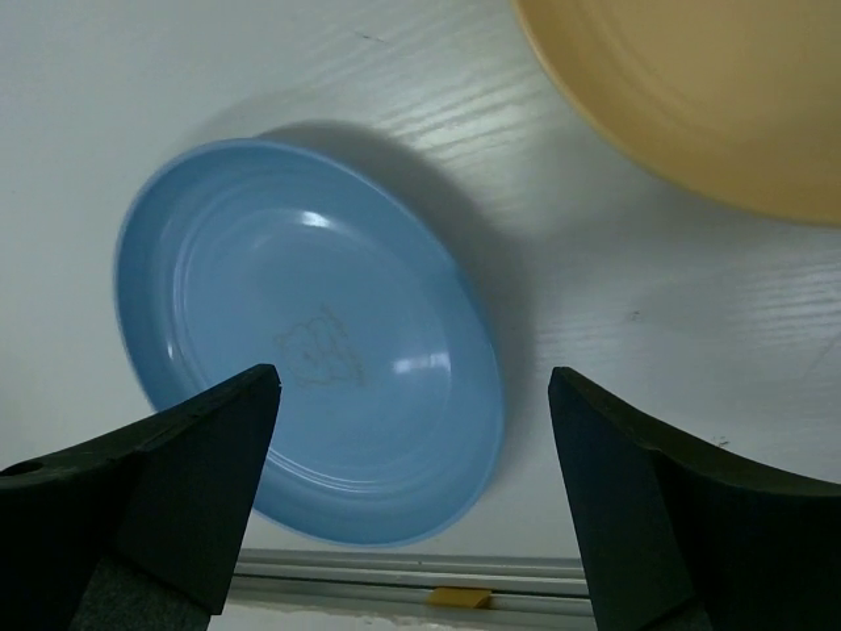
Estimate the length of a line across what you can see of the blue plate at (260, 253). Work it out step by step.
Physical size ~ 19.7 cm
Opposite edges: (152, 177), (473, 502)
Size in pixels = sqrt((473 - 152)**2 + (502 - 177)**2) = 457 px
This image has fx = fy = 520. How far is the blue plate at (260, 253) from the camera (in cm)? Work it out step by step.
Depth = focal length * physical size / size in pixels = 520 * 19.7 / 457 = 22.4 cm
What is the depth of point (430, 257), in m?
0.200
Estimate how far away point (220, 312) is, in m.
0.261
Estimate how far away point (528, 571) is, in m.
0.257
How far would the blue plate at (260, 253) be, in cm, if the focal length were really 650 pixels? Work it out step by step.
Depth = focal length * physical size / size in pixels = 650 * 19.7 / 457 = 28.0 cm
